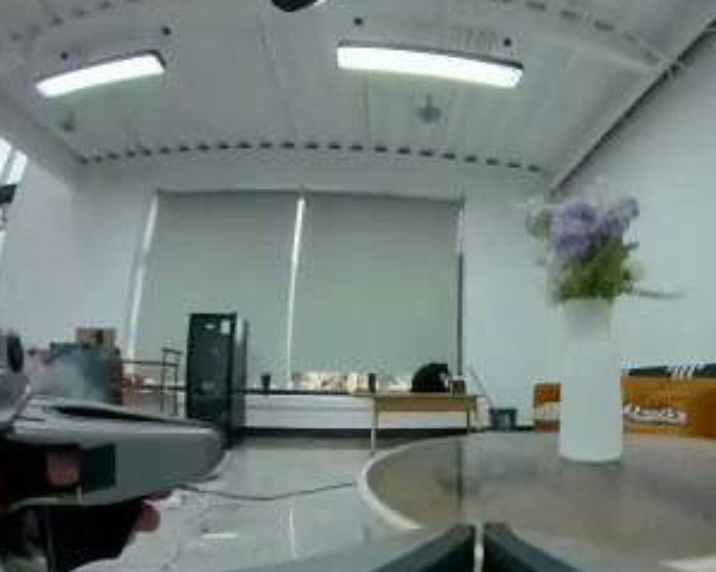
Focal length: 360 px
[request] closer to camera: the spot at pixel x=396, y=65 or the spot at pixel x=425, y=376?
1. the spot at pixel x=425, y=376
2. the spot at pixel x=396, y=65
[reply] 2
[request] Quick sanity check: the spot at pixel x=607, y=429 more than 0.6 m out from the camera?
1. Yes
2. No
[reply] 2
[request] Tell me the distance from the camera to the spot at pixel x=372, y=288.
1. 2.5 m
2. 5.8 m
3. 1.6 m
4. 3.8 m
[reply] 4
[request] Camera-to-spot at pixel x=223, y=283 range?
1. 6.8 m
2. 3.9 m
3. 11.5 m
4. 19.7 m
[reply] 2
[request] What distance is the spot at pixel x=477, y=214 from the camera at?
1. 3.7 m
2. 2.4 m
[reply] 1
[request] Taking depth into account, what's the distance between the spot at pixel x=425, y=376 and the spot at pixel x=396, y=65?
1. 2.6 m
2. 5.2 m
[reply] 1
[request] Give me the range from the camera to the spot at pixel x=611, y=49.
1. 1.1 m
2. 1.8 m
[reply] 2
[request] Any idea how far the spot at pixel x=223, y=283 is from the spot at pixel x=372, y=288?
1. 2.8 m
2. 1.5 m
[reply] 2
